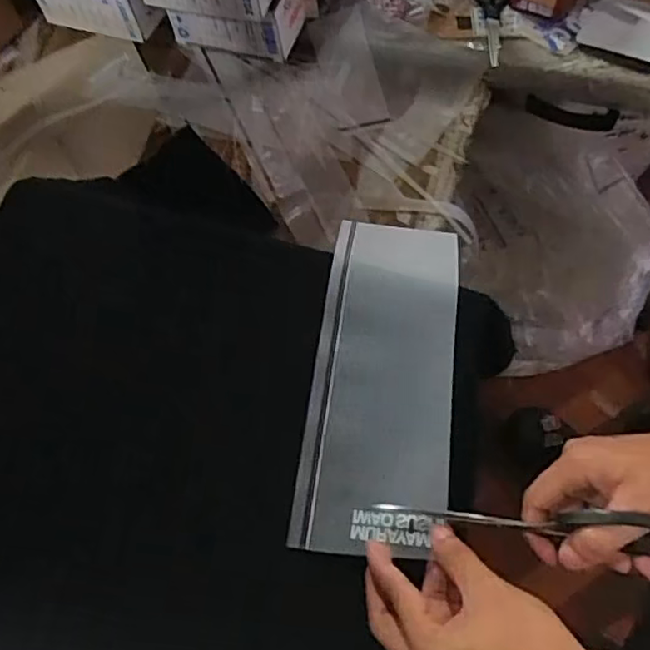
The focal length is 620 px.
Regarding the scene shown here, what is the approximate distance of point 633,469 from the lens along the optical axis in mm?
395

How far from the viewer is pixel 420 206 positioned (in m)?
0.691

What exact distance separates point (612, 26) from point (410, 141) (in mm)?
297

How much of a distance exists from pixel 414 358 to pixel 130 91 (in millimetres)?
545

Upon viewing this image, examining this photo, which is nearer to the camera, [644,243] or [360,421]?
[360,421]

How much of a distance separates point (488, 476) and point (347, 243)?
2.881 feet

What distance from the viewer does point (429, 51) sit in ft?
2.445

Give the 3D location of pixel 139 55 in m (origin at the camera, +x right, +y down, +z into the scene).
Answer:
(-0.251, -0.367, 0.816)

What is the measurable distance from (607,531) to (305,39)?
26.69 inches

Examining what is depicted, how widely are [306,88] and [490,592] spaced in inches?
24.66

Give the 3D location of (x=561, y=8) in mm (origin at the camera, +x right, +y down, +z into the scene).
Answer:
(299, -398, 725)

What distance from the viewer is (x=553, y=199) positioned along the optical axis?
98.7 cm

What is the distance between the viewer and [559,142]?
112.2 cm

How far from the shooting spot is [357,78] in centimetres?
76.6

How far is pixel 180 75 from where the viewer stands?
0.843 m

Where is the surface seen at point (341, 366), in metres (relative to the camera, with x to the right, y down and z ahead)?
(0.014, 0.032, 0.506)

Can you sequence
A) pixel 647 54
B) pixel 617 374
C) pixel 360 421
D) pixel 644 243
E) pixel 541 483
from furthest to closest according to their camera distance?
pixel 617 374
pixel 644 243
pixel 647 54
pixel 360 421
pixel 541 483

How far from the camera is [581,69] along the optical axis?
0.704 metres

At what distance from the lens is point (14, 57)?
0.858 m

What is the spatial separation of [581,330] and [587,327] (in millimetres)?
13

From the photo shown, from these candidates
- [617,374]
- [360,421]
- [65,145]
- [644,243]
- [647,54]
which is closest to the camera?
[360,421]

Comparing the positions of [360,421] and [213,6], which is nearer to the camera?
[360,421]

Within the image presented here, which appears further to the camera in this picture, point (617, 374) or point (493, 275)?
point (617, 374)
